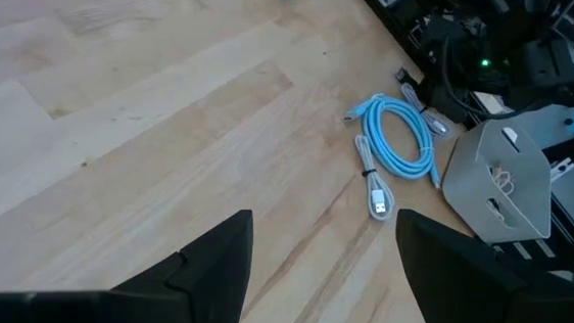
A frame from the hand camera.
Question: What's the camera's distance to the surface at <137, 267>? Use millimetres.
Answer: 273 millimetres

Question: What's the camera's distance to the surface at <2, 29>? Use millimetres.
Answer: 288 millimetres

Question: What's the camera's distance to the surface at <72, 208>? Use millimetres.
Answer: 266 millimetres

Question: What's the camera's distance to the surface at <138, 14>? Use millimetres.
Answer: 360 millimetres

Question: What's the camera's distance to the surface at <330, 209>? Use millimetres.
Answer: 394 millimetres

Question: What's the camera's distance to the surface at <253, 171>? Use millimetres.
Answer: 361 millimetres

